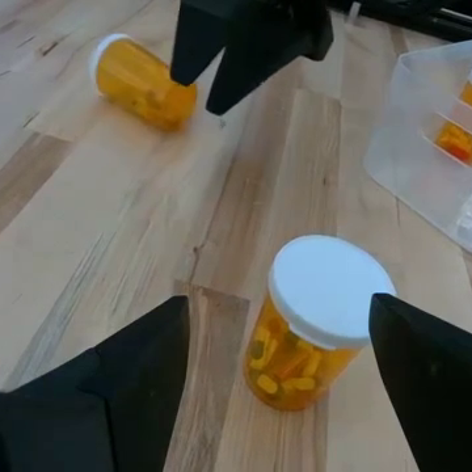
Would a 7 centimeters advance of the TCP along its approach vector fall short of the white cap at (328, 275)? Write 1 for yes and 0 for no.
0
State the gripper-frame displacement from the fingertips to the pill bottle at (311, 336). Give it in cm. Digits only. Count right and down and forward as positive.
(1.2, 2.4, 2.7)
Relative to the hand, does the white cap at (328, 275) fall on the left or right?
right
